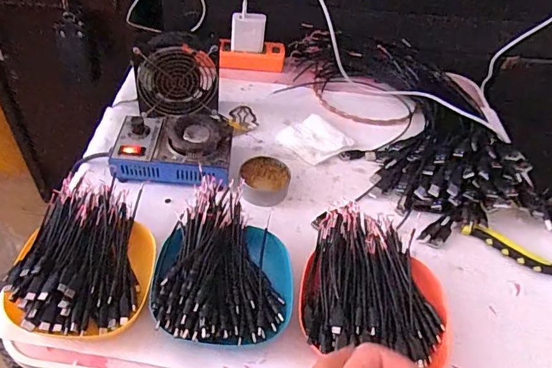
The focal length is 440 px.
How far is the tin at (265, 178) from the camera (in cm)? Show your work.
Edges: (238, 176), (291, 176)
Real size ≈ 6.7 cm
Size in the image = 291 - 238 = 53 px
Depth = focal length · real size / size in the image = 440 · 6.7 / 53 = 55.6 cm
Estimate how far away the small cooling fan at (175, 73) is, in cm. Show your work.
Edges: (134, 73), (219, 73)
Real size ≈ 12.4 cm
Size in the image = 219 - 134 = 85 px
Depth = focal length · real size / size in the image = 440 · 12.4 / 85 = 64.2 cm
